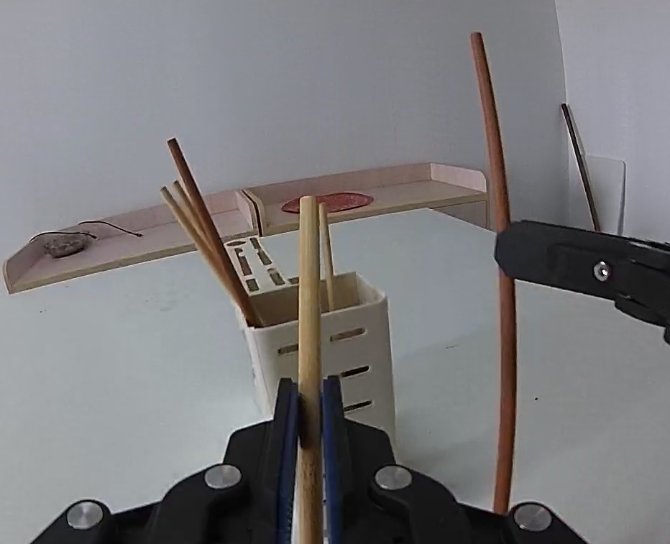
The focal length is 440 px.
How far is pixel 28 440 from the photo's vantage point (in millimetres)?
392

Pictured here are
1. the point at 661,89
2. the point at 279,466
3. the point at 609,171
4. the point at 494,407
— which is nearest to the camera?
the point at 279,466

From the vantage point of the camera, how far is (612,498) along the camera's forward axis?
0.272 m

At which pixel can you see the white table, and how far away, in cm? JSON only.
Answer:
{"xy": [70, 380], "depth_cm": 51.8}

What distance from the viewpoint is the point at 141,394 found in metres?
0.483

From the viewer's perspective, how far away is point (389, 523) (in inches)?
2.84

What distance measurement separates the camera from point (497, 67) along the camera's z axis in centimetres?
166.4

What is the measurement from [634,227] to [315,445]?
1974 millimetres

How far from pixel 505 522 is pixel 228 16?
1.646 meters

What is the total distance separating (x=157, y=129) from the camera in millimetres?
1410

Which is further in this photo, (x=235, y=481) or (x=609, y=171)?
(x=609, y=171)

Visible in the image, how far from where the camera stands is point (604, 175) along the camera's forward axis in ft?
5.527

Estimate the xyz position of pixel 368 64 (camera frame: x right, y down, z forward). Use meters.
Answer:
(0.130, -0.778, 1.535)

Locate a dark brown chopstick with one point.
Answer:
(506, 320)

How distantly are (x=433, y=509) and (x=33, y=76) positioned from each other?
174.8 centimetres

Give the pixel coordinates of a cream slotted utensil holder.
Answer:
(358, 372)

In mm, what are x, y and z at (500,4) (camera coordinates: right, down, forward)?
(724, -1159, 1574)

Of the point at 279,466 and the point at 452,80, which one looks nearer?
the point at 279,466

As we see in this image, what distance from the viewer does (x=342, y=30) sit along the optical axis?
147.0 cm

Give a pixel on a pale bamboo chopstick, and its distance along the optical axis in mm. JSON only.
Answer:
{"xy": [309, 308], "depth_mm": 134}

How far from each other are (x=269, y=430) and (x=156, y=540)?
41 millimetres
